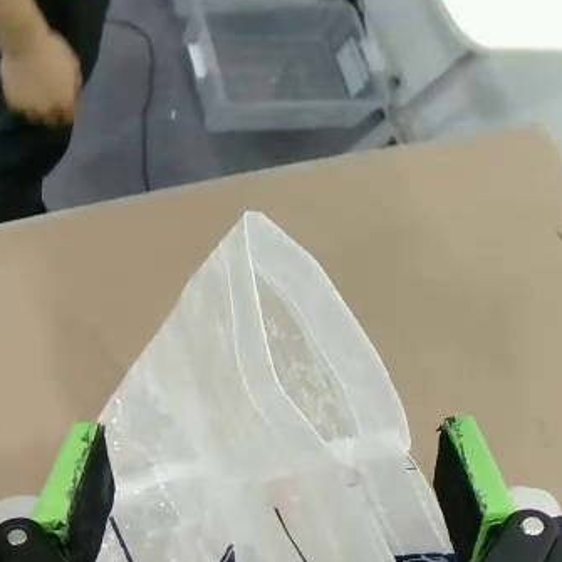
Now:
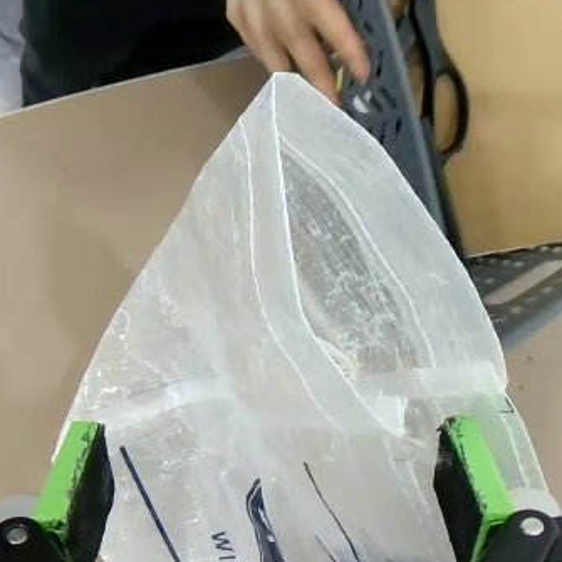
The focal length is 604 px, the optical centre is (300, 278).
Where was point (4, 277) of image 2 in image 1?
[9, 363]
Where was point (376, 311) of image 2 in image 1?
[319, 394]
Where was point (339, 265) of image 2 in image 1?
[292, 358]
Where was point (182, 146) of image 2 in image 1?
[170, 255]
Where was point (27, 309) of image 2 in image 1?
[29, 392]
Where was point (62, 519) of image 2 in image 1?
on the gripper
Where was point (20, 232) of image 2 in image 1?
[26, 324]
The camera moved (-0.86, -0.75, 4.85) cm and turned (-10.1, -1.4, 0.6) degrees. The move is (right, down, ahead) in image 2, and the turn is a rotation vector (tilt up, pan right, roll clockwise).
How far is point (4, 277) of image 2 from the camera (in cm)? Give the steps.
Match in image 1: (9, 363)
Lens distortion: too large to triangulate
Depth by eye ≈ 33.5 cm
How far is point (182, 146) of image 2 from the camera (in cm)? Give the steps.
Match in image 1: (170, 255)
Lens distortion: small
With the camera's turn undone = (170, 255) rotated by (10.1, 1.4, -0.6) degrees = (182, 148)
Disparity in y = 148 - 146 = 2 px, too small to triangulate
Depth by eye ≈ 39.7 cm
